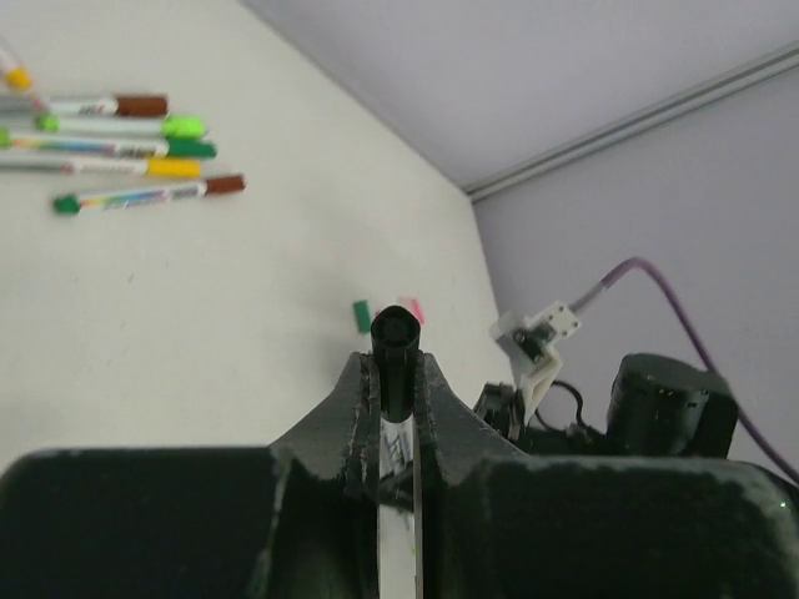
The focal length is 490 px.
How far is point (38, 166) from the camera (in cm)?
24.9
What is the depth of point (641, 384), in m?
0.307
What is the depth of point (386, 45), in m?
0.568
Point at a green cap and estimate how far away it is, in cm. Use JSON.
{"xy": [190, 127], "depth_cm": 33.5}
